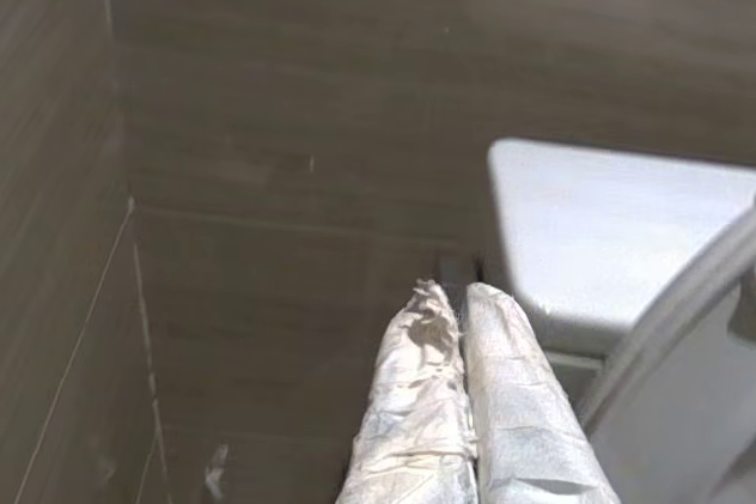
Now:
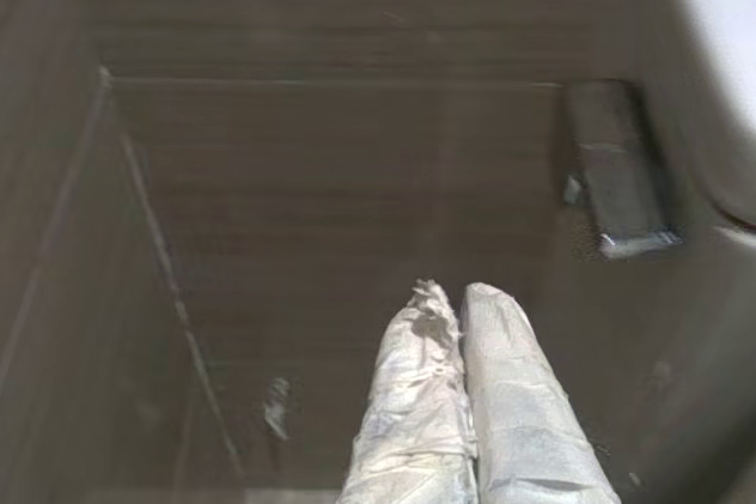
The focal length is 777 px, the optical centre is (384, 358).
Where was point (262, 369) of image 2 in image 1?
[208, 437]
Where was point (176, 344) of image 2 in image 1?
[144, 408]
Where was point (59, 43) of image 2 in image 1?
[109, 183]
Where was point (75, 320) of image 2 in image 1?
[92, 374]
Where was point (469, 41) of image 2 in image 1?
[390, 208]
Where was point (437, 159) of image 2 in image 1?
[363, 285]
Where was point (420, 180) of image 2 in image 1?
[349, 298]
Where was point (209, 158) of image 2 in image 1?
[195, 268]
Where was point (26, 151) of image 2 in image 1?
[84, 254]
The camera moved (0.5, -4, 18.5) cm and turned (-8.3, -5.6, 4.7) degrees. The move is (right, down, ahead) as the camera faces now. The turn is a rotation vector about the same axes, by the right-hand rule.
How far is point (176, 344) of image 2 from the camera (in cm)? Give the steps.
Match in image 1: (144, 408)
Lens distortion: small
Corrected for the turn = (144, 408) rotated by (8.3, 5.6, -4.7) degrees = (225, 311)
Disparity in x = 225 - 176 = 49 px
Pixels from centre = 225 - 384 = -159 px
Depth = (focal length × move right - pixels from centre × move ahead) / disparity = (777 × 0.5 - (-159) × 18.5) / 49 = (388.5 - (-2941.5)) / 49 = 3330 / 49 = 68.0 cm
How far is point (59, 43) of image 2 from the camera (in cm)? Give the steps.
Match in image 1: (109, 183)
Lens distortion: small
Corrected for the turn = (109, 183) rotated by (8.3, 5.6, -4.7) degrees = (164, 88)
Disparity in x = 164 - 59 = 105 px
Pixels from centre = 164 - 384 = -220 px
Depth = (focal length × move right - pixels from centre × move ahead) / disparity = (777 × 0.5 - (-220) × 18.5) / 105 = (388.5 - (-4070)) / 105 = 4458.5 / 105 = 42.5 cm
